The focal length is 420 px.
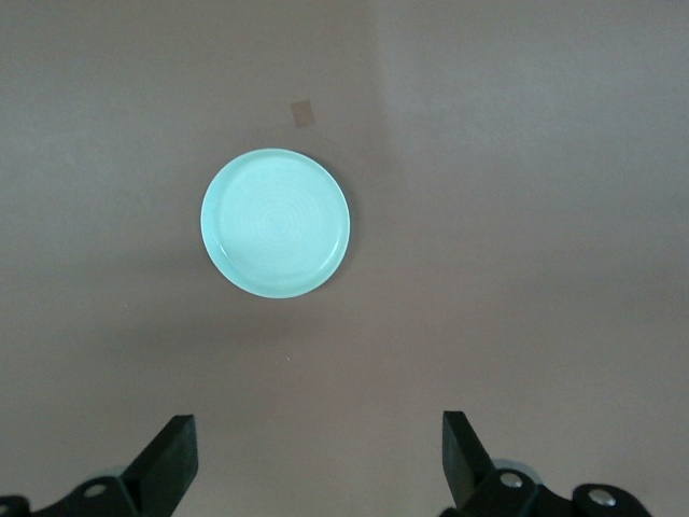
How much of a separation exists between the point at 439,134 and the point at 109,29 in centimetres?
40.6

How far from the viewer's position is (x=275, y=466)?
23.72 inches

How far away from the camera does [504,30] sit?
0.475 m

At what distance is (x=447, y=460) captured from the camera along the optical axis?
0.144 metres

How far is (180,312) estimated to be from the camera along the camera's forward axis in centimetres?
55.5

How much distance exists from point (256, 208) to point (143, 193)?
14.4cm

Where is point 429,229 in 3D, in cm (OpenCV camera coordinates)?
(10.2, -4.2, 52.6)

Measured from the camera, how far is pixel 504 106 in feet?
1.616

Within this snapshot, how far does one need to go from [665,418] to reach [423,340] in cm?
36.1

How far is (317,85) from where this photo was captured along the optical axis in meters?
0.491

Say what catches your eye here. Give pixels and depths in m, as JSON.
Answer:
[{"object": "green plate", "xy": [277, 223], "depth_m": 0.526}]

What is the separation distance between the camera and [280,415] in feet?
1.917

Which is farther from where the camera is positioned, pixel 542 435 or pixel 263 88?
pixel 542 435

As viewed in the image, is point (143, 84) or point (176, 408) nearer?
point (143, 84)

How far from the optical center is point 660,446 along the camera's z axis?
1.926 feet

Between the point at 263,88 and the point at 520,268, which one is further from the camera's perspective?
the point at 520,268

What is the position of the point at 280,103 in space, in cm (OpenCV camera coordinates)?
(-8.0, -19.0, 49.7)

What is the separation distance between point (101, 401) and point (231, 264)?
28.1 centimetres
